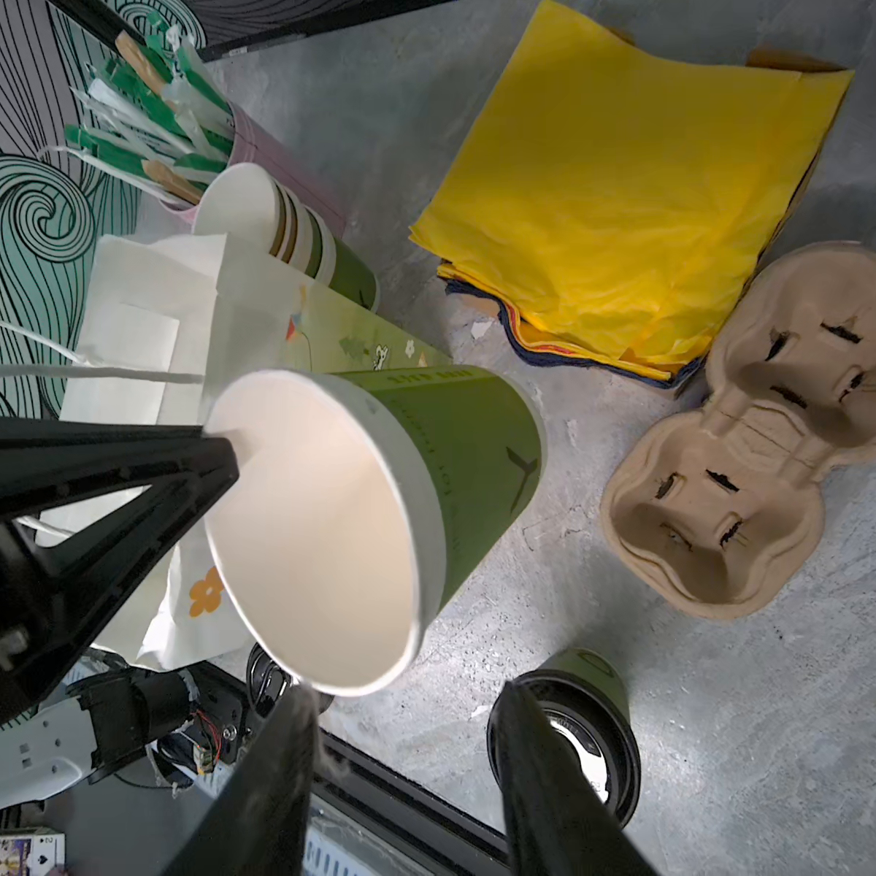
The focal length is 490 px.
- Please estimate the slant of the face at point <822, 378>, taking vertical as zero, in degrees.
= 86
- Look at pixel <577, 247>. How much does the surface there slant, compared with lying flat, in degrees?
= 7
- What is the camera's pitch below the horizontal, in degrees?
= 68
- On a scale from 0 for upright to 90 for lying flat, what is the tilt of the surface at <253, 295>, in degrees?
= 8
